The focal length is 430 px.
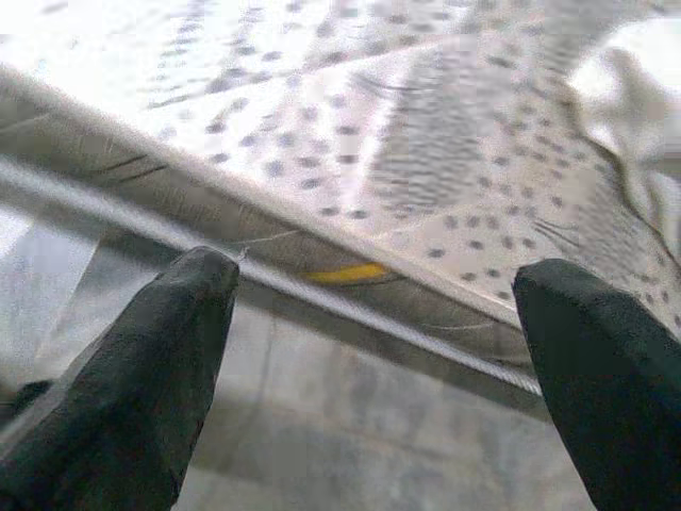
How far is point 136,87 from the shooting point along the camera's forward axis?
0.675 feet

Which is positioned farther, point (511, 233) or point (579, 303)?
point (511, 233)

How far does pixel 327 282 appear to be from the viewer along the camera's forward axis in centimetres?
27.0

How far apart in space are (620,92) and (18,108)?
35.5cm

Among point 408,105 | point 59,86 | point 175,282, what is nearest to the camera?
point 175,282

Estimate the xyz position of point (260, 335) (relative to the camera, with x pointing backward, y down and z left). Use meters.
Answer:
(-0.659, 0.129, 0.127)

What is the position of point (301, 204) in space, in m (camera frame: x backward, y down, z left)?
(-0.228, -0.025, 0.022)

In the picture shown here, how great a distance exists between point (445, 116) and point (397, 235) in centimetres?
7.7

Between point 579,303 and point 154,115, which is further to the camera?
point 154,115

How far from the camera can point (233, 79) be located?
0.218 m

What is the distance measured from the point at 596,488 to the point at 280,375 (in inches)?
25.13

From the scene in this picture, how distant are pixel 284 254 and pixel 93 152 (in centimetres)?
11.1

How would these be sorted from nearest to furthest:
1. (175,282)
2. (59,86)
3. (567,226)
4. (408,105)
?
(175,282), (59,86), (408,105), (567,226)

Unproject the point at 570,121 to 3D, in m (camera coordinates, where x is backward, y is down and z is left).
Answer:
(-0.280, -0.085, -0.149)

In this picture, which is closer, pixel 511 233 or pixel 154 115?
pixel 154 115

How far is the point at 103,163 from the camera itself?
0.712ft

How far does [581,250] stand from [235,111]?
0.764ft

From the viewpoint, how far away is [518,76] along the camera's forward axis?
0.268m

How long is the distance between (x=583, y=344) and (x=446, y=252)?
0.179 m

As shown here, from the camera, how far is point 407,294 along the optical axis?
26.6 centimetres

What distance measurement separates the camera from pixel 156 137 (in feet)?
0.683

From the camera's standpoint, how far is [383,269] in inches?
9.83

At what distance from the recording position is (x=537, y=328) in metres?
0.093
